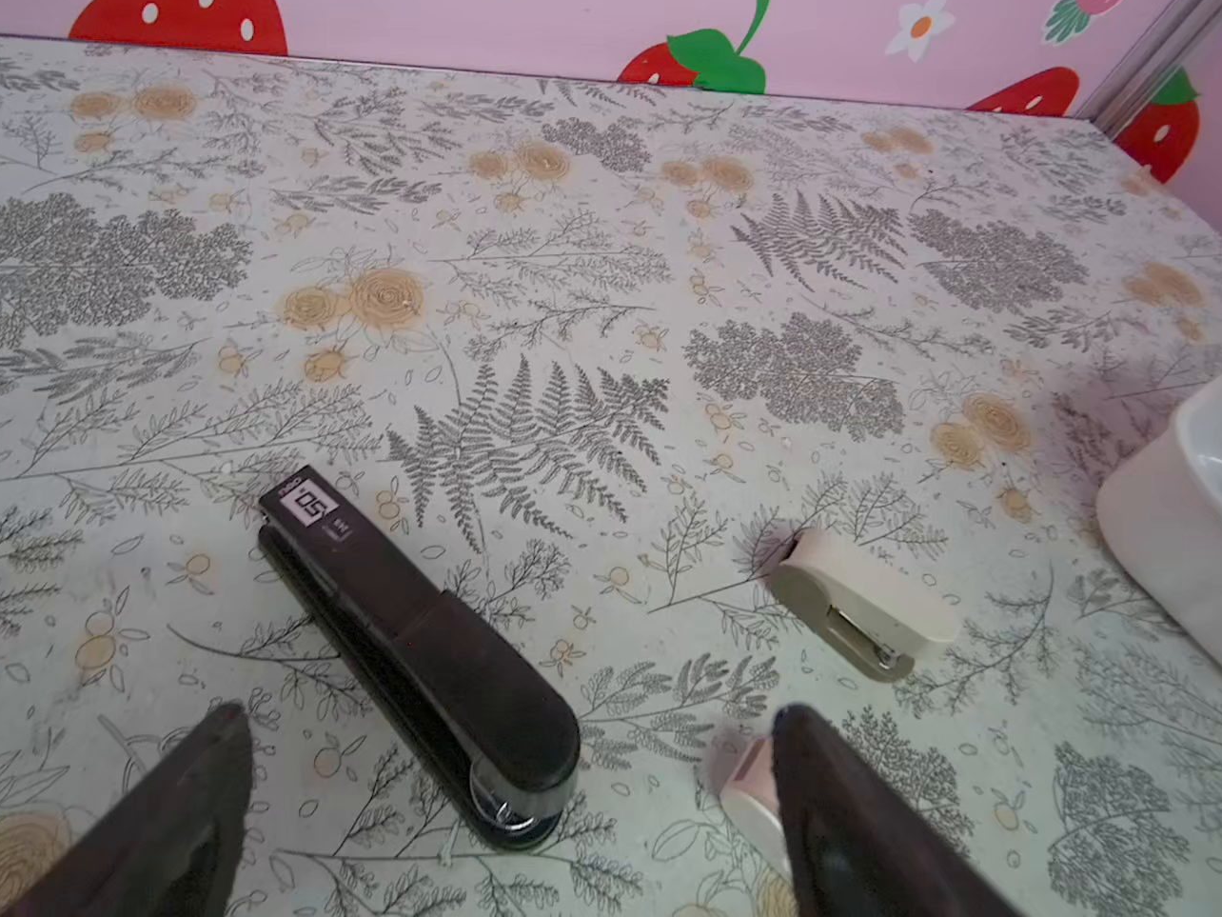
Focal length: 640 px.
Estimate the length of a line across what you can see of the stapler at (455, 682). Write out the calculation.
Actual span ≈ 14.6 cm
Endpoints: (297, 472), (558, 819)
Span in pixels = √((558 - 297)² + (819 - 472)²) = 434 px
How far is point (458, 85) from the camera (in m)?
0.508
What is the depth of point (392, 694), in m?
0.238
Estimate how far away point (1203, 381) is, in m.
0.439
